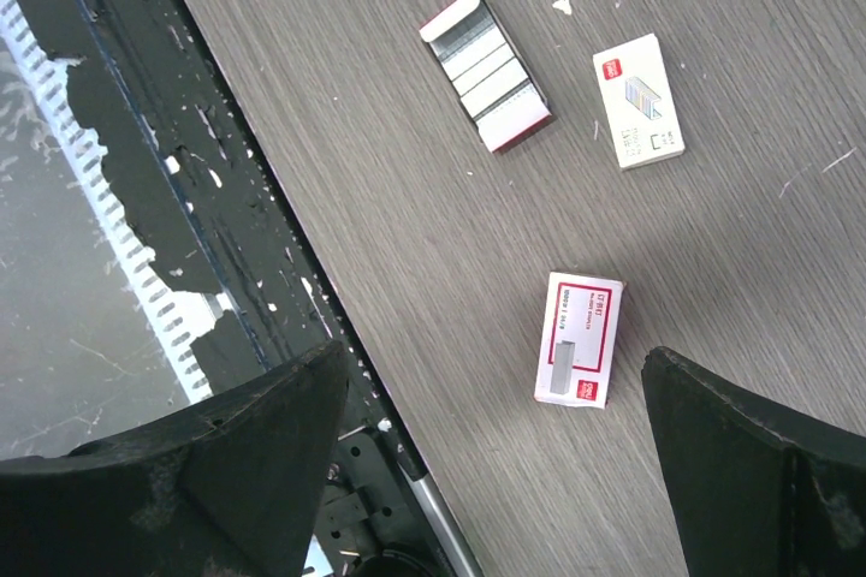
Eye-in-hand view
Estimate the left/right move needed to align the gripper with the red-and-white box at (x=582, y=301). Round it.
Right 0.04 m
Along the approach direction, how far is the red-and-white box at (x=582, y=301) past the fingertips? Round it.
Roughly 0.08 m
